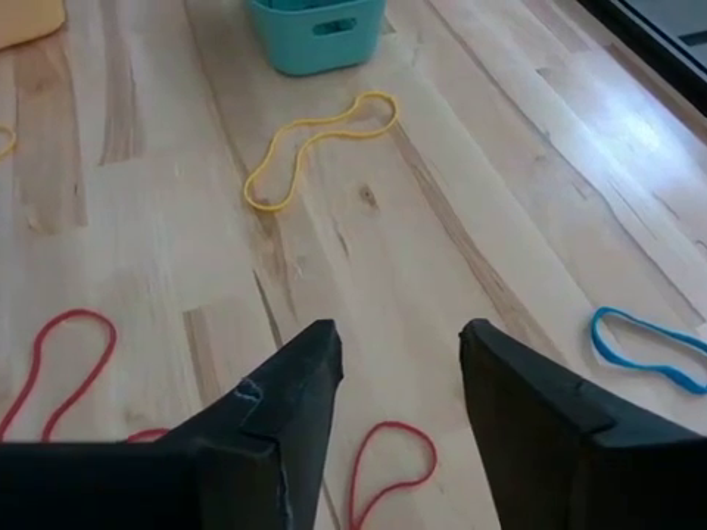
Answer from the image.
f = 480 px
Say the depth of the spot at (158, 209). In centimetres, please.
30.3 cm

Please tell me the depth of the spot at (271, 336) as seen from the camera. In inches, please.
10.2 in

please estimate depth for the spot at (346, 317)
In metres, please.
0.265 m

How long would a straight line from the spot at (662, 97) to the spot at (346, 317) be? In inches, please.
12.4 in

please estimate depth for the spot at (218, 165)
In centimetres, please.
32.4 cm

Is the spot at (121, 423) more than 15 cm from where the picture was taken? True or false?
true

